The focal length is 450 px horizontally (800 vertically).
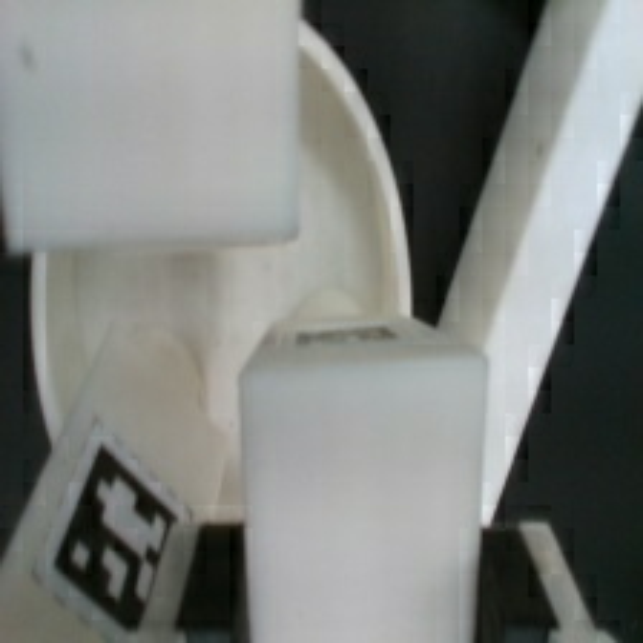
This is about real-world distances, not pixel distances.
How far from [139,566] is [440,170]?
0.116 meters

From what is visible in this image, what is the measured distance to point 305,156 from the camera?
0.141 meters

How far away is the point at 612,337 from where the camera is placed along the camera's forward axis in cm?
17.7

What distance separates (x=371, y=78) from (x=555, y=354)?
0.305 feet

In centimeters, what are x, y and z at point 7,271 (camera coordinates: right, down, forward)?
(-10.1, -0.8, 14.3)

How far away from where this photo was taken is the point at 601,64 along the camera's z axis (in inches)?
4.95

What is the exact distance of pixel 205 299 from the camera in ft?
0.483

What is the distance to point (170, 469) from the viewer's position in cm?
10.6

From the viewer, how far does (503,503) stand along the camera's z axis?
181mm

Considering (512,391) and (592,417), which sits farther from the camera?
(592,417)

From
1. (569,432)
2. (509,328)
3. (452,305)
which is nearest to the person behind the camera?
(509,328)

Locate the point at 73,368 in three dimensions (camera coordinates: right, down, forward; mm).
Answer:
(-76, 9, 137)

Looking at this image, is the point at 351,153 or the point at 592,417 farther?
the point at 592,417

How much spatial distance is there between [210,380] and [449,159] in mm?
91

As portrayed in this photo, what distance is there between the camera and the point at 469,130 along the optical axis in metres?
0.155

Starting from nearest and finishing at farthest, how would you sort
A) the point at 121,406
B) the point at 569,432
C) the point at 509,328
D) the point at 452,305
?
1. the point at 121,406
2. the point at 509,328
3. the point at 452,305
4. the point at 569,432

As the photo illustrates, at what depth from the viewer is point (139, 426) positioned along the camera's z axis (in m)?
0.105

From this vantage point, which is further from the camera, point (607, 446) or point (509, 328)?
point (607, 446)

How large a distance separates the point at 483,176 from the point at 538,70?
2.5cm

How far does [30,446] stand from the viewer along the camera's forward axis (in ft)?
0.502

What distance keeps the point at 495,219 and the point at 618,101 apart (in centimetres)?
3.7

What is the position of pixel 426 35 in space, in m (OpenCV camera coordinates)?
(0.033, -0.051, 0.148)

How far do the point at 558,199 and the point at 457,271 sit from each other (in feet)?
0.117
